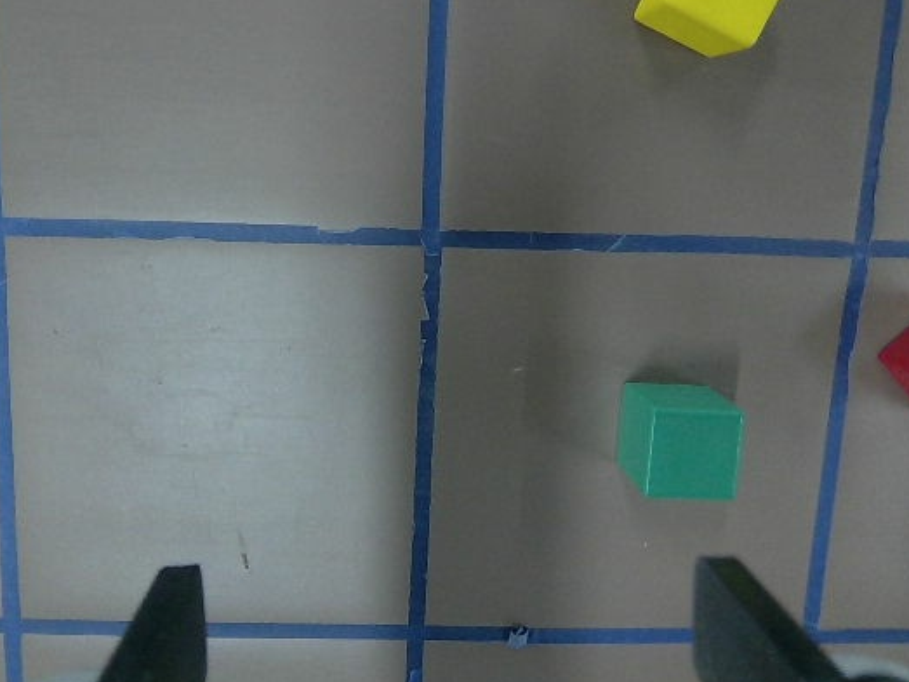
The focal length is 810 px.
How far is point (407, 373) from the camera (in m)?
0.460
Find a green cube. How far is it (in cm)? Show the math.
Pixel: (678, 430)
Opposite edges: (619, 439), (741, 444)
Size in pixels = √((741 − 619)² + (444 − 439)²) = 122 px
Real size ≈ 6.4 cm
Distance = focal length × real size / size in pixels = 810 × 6.4 / 122 = 42.5 cm
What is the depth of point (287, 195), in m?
0.441
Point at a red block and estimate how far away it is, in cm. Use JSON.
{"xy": [906, 355], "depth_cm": 44.9}
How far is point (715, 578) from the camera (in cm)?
13.5
